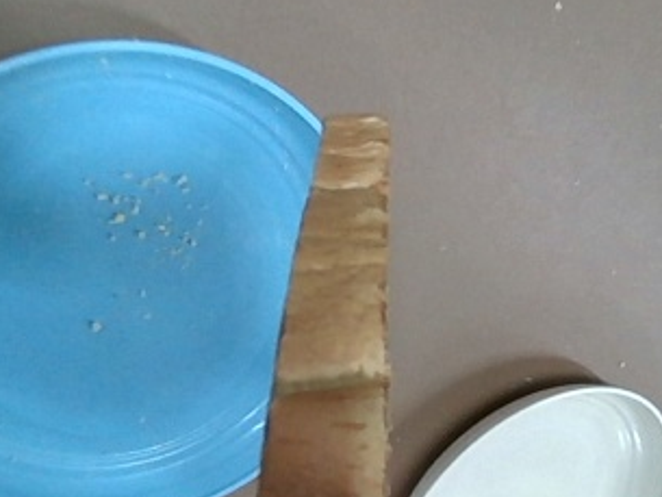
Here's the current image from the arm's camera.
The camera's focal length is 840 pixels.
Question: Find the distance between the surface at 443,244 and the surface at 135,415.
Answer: About 16.2cm, straight-line.

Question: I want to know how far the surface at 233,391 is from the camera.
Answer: 37.9cm or so.

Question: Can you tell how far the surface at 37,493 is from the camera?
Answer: That's 34.8cm.

